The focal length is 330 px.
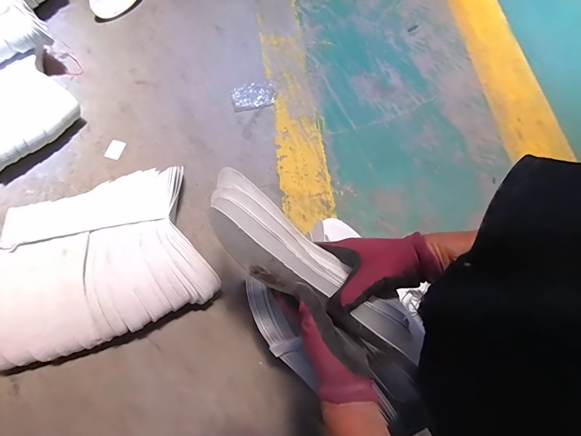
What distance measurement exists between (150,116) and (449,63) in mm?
670

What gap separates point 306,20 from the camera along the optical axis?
0.80m

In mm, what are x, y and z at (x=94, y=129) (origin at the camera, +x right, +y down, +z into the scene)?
(-403, -183, 682)

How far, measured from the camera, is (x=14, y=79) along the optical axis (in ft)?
2.15

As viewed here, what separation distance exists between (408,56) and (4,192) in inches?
35.06

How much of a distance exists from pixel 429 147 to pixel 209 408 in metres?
0.62

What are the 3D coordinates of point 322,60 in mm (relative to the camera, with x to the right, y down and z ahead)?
(72, -358, 752)

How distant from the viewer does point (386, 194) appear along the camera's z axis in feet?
2.12

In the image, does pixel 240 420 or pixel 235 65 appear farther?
pixel 235 65

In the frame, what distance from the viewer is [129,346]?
543 millimetres

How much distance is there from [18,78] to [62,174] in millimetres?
210

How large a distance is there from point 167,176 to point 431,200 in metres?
0.49

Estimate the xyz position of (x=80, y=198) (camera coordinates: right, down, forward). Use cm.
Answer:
(-36.1, -3.3, 56.9)

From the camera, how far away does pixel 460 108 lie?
2.323 feet

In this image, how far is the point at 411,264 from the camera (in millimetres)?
340

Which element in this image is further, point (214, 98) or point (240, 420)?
point (214, 98)

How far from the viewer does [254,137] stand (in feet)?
2.24

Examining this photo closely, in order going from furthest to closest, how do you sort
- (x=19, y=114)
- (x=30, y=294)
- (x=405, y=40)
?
1. (x=405, y=40)
2. (x=19, y=114)
3. (x=30, y=294)

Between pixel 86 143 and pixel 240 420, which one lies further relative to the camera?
pixel 86 143

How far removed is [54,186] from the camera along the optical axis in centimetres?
64.3

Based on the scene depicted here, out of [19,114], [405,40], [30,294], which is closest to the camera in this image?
[30,294]

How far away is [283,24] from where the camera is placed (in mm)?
796

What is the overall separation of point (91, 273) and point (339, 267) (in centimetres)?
37.8
